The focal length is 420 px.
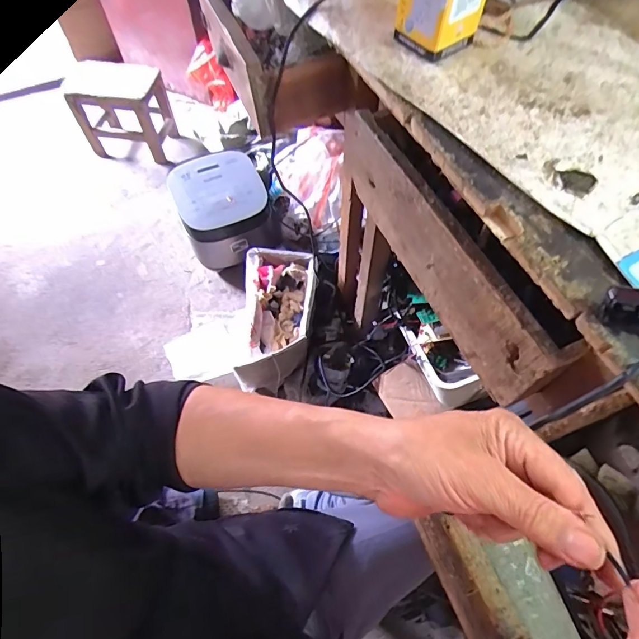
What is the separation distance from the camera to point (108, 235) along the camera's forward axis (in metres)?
1.355

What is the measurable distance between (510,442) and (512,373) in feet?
0.711

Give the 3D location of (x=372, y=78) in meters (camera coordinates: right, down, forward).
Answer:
(0.059, -0.265, 0.463)

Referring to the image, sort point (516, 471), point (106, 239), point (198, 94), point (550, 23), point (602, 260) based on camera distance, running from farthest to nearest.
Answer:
point (198, 94), point (106, 239), point (550, 23), point (602, 260), point (516, 471)

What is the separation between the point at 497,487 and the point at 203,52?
57.42 inches

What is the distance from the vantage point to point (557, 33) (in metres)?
0.489

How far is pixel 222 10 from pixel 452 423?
2.247 feet

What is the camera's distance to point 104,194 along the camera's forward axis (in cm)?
138.6

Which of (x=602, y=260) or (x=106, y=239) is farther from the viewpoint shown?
(x=106, y=239)

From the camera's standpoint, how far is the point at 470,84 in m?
0.446

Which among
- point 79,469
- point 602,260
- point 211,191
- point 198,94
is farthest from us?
point 198,94

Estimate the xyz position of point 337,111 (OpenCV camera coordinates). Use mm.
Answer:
(29, -348, 702)

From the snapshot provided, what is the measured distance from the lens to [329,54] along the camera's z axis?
2.106 ft

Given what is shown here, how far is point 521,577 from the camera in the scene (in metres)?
0.358

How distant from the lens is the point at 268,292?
3.548ft

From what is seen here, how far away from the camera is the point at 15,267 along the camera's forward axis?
123.4 centimetres

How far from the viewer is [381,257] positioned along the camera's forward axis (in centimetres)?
91.8

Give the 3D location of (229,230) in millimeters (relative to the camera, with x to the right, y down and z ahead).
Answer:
(-241, -238, 1124)

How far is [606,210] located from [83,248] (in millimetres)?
1346

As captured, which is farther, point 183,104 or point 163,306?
point 183,104

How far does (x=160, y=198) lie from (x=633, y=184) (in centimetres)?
129.2

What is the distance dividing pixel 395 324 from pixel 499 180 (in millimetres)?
578

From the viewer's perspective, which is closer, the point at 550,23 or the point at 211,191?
the point at 550,23
